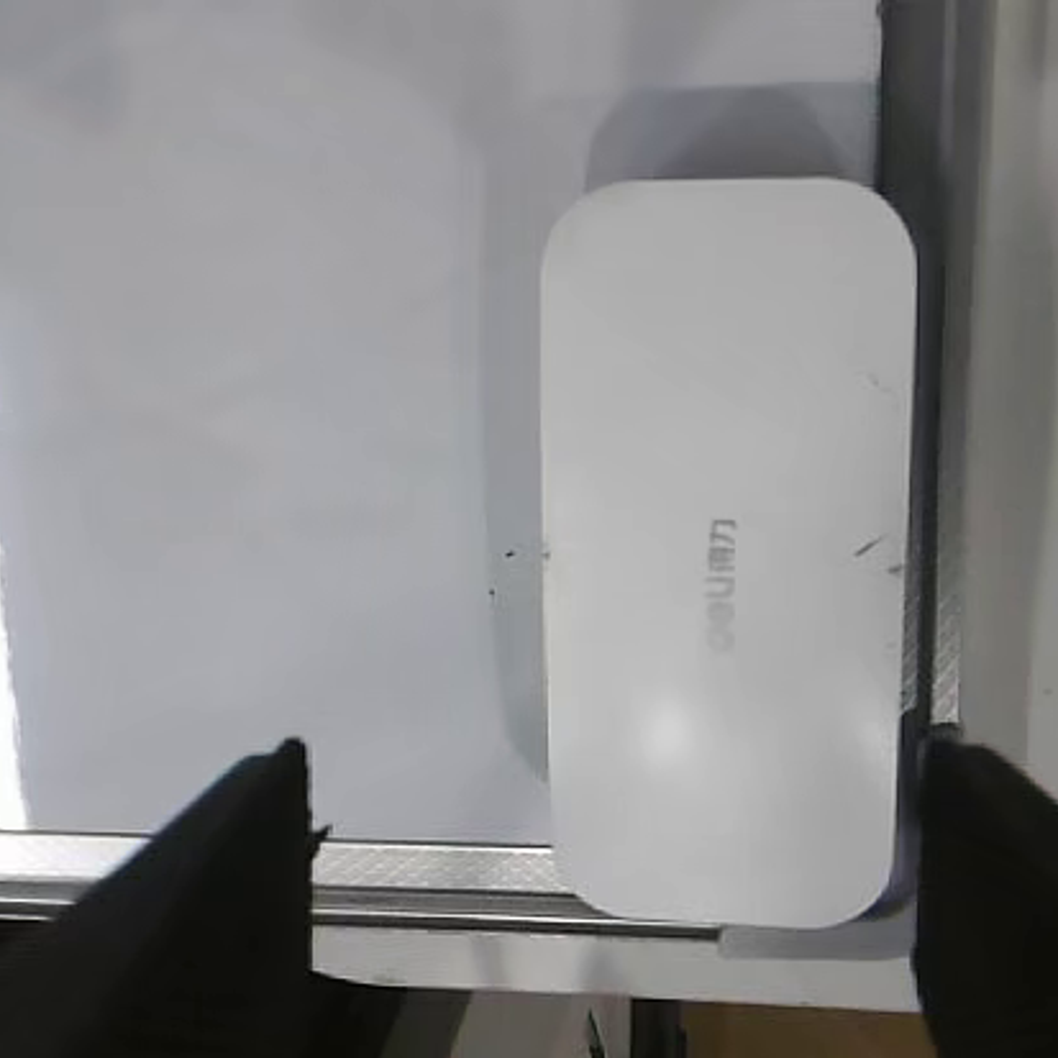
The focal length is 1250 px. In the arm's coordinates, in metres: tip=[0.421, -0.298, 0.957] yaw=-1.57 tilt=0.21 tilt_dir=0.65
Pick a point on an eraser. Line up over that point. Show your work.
Eraser: pixel (728, 552)
Going straight down, the gripper lands at: (666, 573)
Error right in the image ≈ 0.010 m
Error up in the image ≈ 0.004 m
Image right, in the arm's axes = (cos(yaw), sin(yaw)) = (cos(-1.57), sin(-1.57)) = (0.001, -1.000)
Image up, in the arm's axes = (-sin(yaw), cos(yaw)) = (1.000, 0.001)
Move = error right * image right + error up * image up = 0.010 * (0.001, -1.000) + 0.004 * (1.000, 0.001) = (0.004, -0.010) m
Goal = tip + move = (0.421, -0.298) + (0.004, -0.010) = (0.425, -0.308) m
Length of the move = sqrt(0.004^2 + (-0.010)^2) = 0.011 m
Lined up to begin with (within 0.02 m)? 0.011 < 0.02, so yes
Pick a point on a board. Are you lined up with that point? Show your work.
Board: pixel (178, 385)
Going straight down, the gripper lands at: (666, 573)
Error right in the image ≈ -0.100 m
Error up in the image ≈ 0.026 m
Image right, in the arm's axes = (cos(yaw), sin(yaw)) = (cos(-1.57), sin(-1.57)) = (0.001, -1.000)
Image up, in the arm's axes = (-sin(yaw), cos(yaw)) = (1.000, 0.001)
Move = error right * image right + error up * image up = -0.100 * (0.001, -1.000) + 0.026 * (1.000, 0.001) = (0.026, 0.100) m
Goal = tip + move = (0.421, -0.298) + (0.026, 0.100) = (0.447, -0.198) m
Length of the move = sqrt(0.026^2 + 0.100^2) = 0.103 m
Lined up (within 0.02 m)? 0.103 >= 0.02, so no
